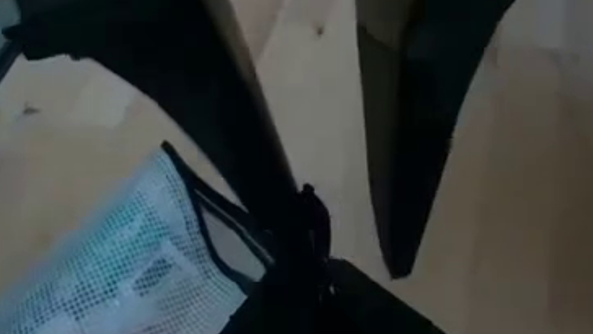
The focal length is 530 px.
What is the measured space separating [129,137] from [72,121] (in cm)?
5.2

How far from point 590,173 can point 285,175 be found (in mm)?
310

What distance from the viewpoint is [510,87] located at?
39.1 centimetres

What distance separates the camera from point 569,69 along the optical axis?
397 mm

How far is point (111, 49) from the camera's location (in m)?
0.08

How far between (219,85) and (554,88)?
0.36m

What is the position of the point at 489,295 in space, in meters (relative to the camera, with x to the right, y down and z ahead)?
(0.112, 0.075, 0.311)

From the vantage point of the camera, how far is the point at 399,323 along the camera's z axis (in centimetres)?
7.5

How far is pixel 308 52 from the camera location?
0.42 metres

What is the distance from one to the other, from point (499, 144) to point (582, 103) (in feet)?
0.23

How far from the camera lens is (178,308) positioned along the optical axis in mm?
305

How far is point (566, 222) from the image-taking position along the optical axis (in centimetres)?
33.3

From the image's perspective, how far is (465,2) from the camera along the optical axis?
0.09 metres

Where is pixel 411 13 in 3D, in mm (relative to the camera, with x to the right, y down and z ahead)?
(20, -26, 94)

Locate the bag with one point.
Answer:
(118, 300)

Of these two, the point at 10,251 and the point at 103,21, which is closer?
the point at 103,21

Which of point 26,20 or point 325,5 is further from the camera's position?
point 325,5

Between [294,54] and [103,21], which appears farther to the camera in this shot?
[294,54]
